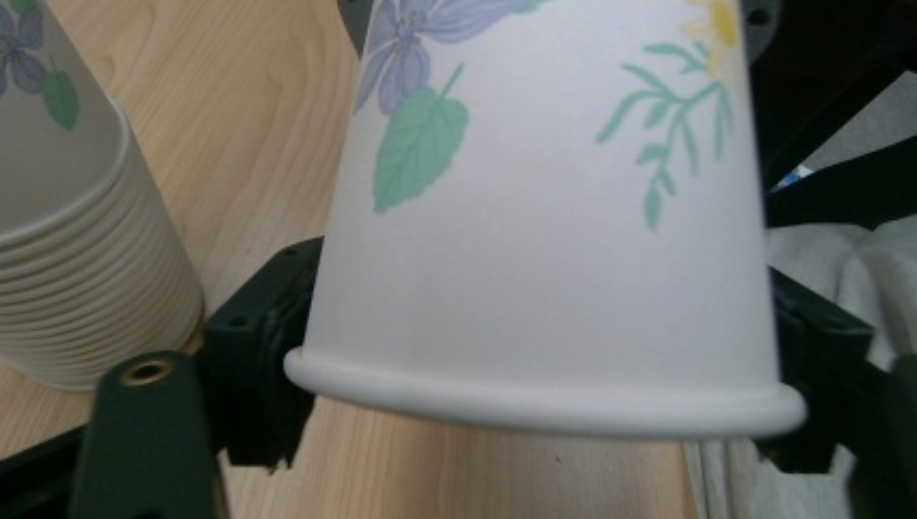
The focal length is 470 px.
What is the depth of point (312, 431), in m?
0.193
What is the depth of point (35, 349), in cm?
15.4
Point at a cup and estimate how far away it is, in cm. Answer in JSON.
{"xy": [541, 217], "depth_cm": 5.5}
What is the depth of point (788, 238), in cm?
28.0
